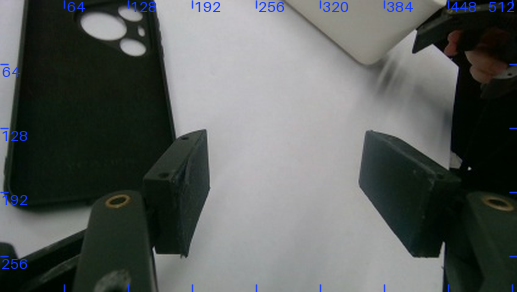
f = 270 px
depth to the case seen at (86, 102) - 158 millimetres
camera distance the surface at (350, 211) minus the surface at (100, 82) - 39 millimetres
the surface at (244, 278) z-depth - 150 millimetres
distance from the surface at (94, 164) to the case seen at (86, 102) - 42 millimetres
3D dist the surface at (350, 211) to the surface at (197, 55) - 175 millimetres
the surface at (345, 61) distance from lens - 311 millimetres
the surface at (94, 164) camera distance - 143 millimetres
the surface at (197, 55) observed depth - 217 millimetres
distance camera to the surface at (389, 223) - 89 millimetres
